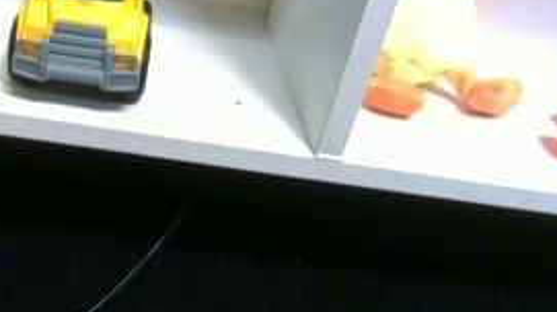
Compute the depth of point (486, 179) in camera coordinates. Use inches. 13.1 in.
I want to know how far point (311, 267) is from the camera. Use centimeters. That's 39.8 cm.
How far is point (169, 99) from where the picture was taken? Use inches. Looks like 12.6 in.
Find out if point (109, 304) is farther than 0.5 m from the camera no
